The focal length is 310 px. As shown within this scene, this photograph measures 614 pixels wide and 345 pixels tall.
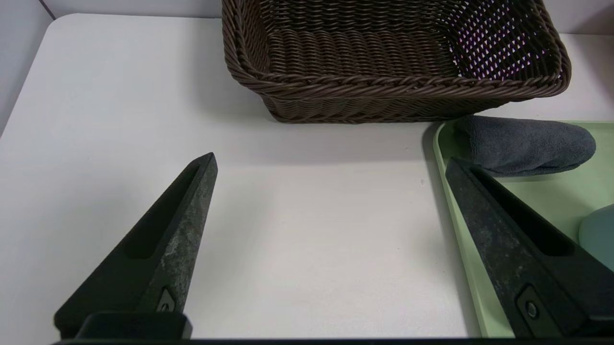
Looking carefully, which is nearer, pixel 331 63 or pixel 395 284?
pixel 395 284

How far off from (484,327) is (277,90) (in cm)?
25.3

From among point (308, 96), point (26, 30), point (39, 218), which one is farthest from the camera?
point (26, 30)

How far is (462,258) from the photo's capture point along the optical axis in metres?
0.281

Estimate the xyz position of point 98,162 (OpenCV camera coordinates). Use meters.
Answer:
(-0.199, -0.012, 0.293)

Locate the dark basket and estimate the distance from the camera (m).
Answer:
(384, 62), 0.373 m

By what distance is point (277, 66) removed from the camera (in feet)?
1.150

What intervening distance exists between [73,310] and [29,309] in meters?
0.251

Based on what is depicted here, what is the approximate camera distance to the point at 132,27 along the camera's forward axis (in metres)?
0.376

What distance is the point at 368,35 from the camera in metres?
0.390

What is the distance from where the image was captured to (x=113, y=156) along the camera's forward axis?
0.297 metres

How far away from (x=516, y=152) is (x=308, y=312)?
0.242m

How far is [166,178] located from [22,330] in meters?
0.151

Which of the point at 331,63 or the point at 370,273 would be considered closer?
the point at 370,273

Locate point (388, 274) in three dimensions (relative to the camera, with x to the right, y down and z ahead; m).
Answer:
(0.073, 0.088, 0.273)

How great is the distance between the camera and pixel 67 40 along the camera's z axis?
356 millimetres

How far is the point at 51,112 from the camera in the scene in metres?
0.312

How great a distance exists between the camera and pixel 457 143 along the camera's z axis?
1.105 feet

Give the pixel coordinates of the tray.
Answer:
(451, 192)
